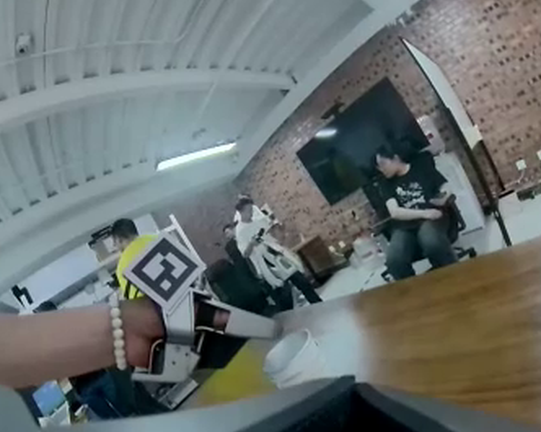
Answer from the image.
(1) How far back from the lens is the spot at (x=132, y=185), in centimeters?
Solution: 369.5 cm
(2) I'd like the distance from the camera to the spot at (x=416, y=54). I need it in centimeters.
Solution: 133.1 cm
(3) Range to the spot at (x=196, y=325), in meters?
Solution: 0.274 m
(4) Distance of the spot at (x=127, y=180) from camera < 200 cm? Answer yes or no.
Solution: no
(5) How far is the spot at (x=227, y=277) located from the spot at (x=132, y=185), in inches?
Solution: 85.3 in
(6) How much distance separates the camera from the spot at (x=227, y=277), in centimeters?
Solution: 272.2 cm
